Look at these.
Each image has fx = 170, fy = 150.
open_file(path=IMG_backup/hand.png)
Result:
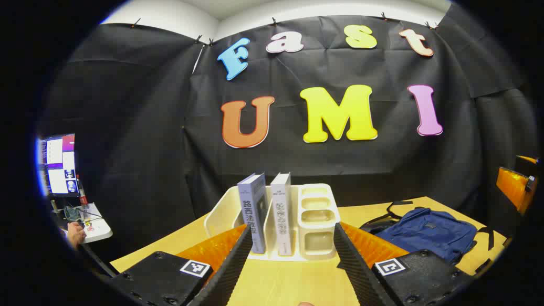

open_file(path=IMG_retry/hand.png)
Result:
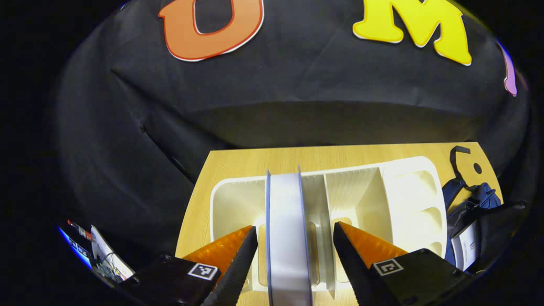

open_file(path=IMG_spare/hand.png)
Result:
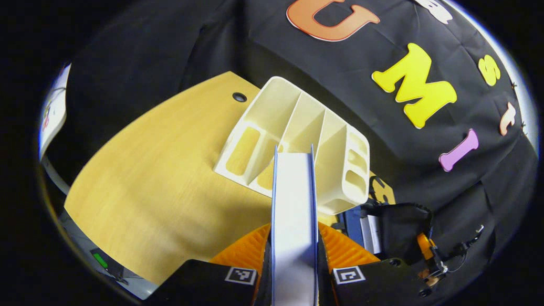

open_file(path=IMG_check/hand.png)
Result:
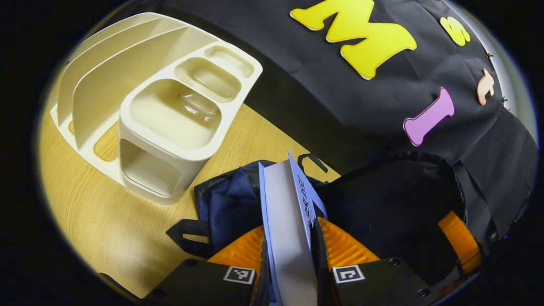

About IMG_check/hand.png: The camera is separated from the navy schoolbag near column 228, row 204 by 23.1 centimetres.
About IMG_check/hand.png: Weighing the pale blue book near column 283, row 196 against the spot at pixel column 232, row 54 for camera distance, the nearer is the pale blue book near column 283, row 196.
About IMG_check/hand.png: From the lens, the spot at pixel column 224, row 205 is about 22.6 centimetres away.
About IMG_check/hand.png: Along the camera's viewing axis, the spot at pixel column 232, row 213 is 22.4 centimetres out.
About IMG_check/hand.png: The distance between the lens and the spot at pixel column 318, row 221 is 13.3 centimetres.
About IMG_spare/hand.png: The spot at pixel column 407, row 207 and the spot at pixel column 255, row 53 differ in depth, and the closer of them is the spot at pixel column 407, row 207.
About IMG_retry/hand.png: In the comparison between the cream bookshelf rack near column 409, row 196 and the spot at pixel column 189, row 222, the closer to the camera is the cream bookshelf rack near column 409, row 196.
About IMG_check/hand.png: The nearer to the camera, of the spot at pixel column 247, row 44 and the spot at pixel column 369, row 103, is the spot at pixel column 247, row 44.
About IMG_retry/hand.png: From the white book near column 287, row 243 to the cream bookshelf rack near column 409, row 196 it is 18.8 centimetres.
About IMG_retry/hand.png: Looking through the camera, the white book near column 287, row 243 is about 11.4 centimetres away.
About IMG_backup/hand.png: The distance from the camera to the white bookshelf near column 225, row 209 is 50.0 centimetres.
